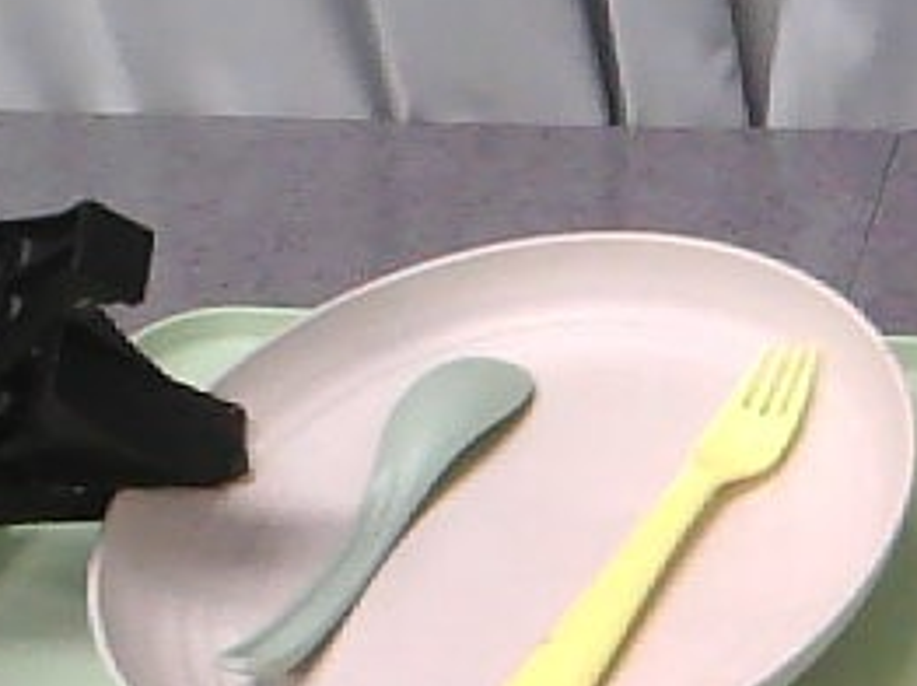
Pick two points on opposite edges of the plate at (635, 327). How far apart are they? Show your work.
True size ≈ 22.5 cm
Edge pixels: (96, 630), (911, 426)
Size in pixels = sqrt((911 - 96)^2 + (630 - 426)^2) = 840 px
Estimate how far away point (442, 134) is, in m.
0.791
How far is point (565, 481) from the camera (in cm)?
53.5
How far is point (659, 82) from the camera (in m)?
0.768
